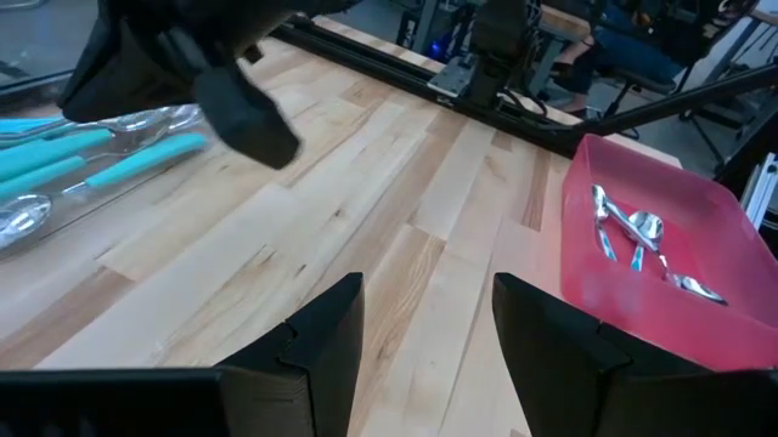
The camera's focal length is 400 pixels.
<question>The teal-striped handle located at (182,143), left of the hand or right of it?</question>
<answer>Left.</answer>
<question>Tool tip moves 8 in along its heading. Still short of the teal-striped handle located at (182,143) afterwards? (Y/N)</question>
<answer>Y.</answer>
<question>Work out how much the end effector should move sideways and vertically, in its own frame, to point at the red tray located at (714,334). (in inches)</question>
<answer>Right by 9.6 in; down by 5.3 in.</answer>
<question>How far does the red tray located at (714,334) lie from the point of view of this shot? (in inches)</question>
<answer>12.1 in.</answer>
